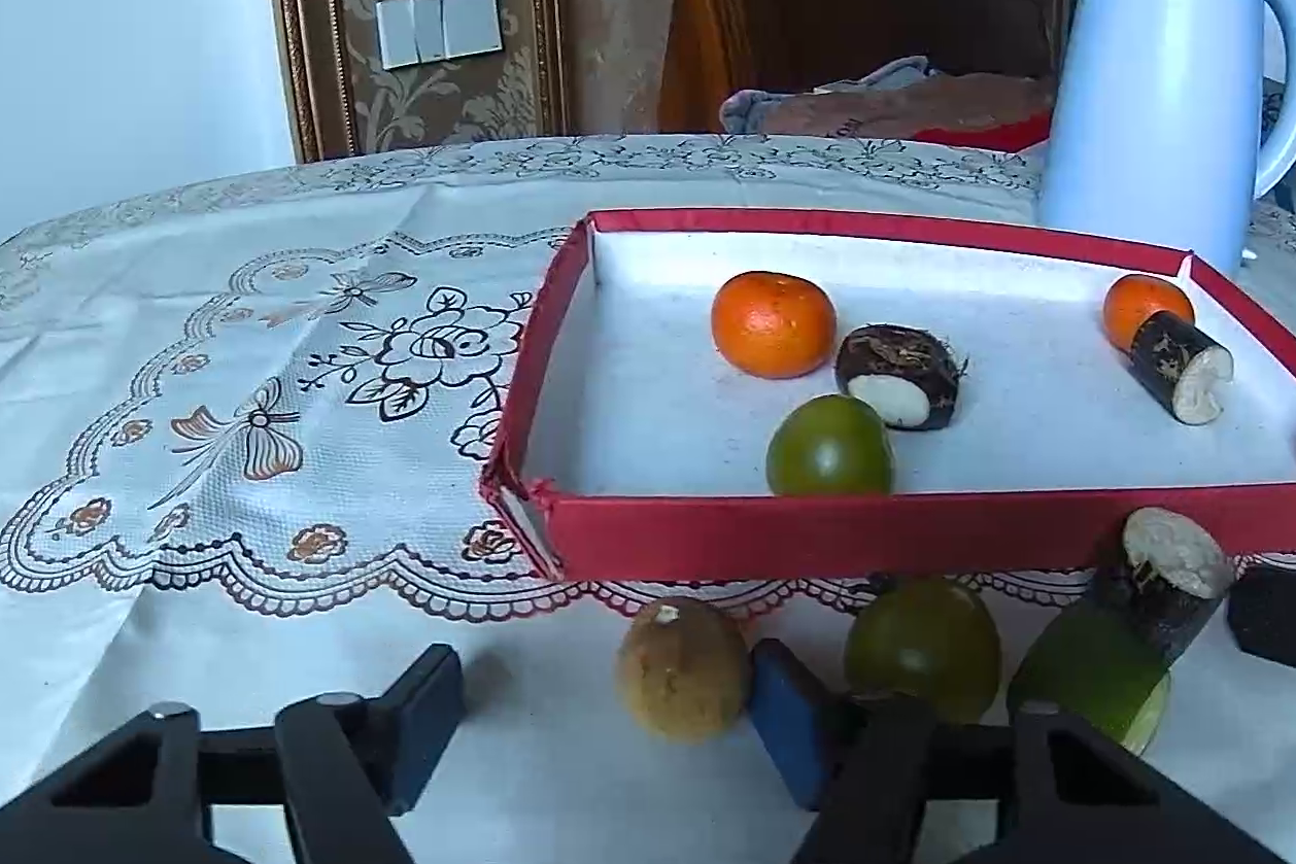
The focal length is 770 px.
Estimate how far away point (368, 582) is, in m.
0.196
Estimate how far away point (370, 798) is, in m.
0.075
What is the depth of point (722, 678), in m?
0.140
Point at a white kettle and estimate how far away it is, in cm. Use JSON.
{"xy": [1159, 156], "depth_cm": 33.0}
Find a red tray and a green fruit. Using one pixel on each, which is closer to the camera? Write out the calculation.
Red tray: pixel (626, 457), depth ≈ 23.5 cm
Green fruit: pixel (832, 439), depth ≈ 18.9 cm
Depths: 18.9 < 23.5
Closer to the camera: green fruit
